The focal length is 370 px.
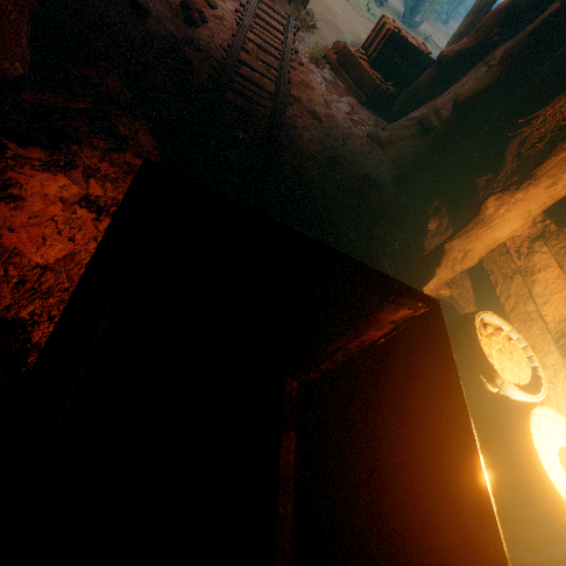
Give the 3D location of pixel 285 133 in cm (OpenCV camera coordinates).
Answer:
(4, -179, 448)

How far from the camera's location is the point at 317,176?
14.4 ft

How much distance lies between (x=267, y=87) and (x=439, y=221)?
114 inches

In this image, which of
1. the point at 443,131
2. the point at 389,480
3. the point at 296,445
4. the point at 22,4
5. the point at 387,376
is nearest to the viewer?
the point at 389,480

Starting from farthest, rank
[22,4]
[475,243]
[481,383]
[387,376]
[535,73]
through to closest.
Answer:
[535,73]
[475,243]
[22,4]
[481,383]
[387,376]

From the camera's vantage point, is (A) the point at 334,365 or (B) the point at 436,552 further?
(A) the point at 334,365

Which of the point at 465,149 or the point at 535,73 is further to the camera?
the point at 465,149

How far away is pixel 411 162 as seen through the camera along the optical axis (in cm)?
517

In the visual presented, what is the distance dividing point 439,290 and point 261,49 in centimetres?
394

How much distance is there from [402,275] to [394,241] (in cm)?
39

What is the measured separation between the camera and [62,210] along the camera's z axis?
90.5 inches

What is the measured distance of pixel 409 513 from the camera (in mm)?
1028

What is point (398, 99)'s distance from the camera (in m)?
6.54

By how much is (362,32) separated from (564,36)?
10.4m

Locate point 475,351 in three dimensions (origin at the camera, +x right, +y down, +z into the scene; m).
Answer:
(1.11, 0.39, 2.13)

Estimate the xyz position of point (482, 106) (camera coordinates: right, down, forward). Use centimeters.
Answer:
(238, -210, 445)

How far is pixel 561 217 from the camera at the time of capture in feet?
11.6

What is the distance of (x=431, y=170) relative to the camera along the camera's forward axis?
16.6ft

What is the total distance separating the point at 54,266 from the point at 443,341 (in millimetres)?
2063

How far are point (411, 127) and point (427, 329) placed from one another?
5376 millimetres

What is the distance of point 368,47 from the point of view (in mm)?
6472

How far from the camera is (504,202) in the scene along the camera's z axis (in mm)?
3270
